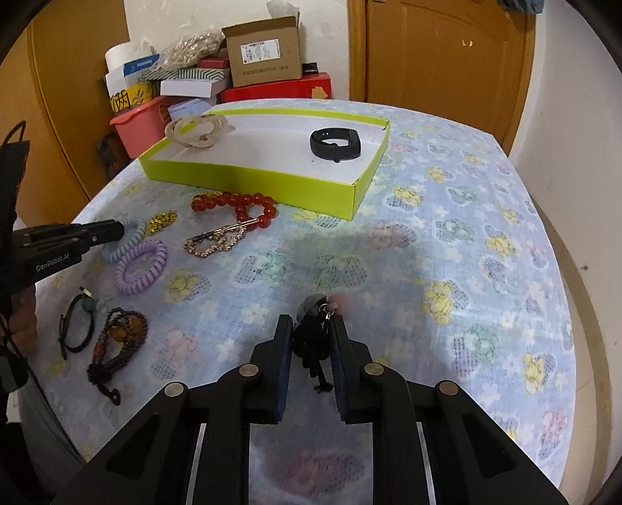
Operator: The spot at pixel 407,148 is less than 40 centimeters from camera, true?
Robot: yes
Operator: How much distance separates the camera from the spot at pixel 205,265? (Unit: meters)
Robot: 0.17 meters
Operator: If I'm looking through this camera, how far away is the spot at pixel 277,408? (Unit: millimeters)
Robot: 61 millimeters
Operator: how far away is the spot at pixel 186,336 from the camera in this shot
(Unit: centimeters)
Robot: 13 centimeters
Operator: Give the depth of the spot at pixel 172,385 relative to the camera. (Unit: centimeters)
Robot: 6 centimeters
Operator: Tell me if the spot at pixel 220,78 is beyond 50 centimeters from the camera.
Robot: yes
